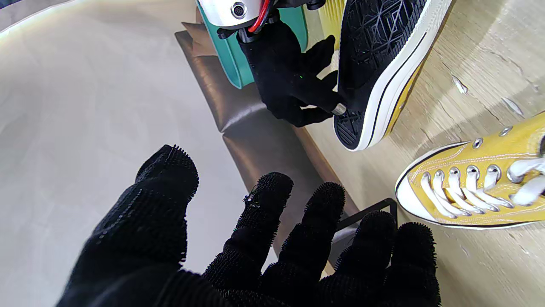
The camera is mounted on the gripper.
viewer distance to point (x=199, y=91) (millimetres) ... 711
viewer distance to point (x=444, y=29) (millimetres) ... 197
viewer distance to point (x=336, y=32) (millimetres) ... 333
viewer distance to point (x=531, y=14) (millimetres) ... 142
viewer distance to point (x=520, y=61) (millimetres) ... 158
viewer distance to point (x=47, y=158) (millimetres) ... 619
